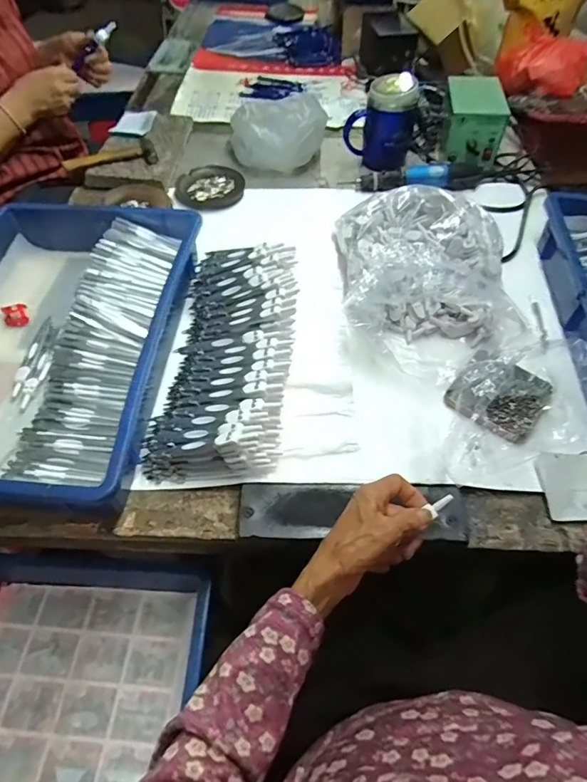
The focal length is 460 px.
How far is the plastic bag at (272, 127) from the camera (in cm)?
87.7
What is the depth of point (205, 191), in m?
0.785
